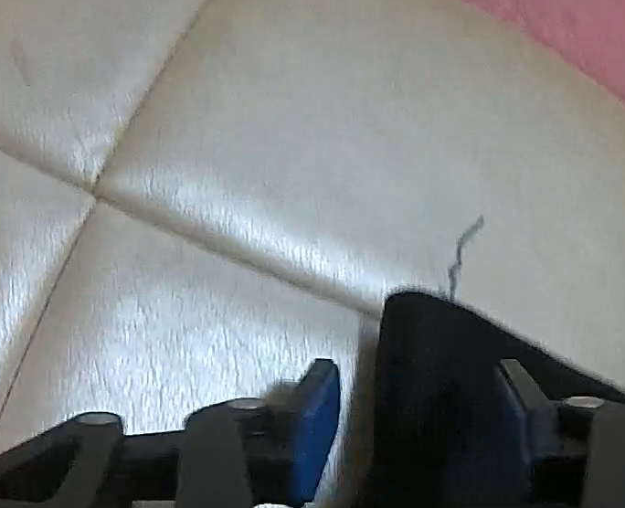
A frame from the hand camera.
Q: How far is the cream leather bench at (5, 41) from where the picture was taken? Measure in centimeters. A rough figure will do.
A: Around 19 centimeters.
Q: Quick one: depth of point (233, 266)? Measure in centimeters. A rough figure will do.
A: Around 19 centimeters.
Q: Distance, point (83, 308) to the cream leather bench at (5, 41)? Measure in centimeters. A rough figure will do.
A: Around 9 centimeters.
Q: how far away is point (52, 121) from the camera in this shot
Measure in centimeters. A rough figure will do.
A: Around 18 centimeters.
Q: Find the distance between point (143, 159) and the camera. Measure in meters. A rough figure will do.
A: Around 0.19 meters.
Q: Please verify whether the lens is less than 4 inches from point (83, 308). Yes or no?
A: No.
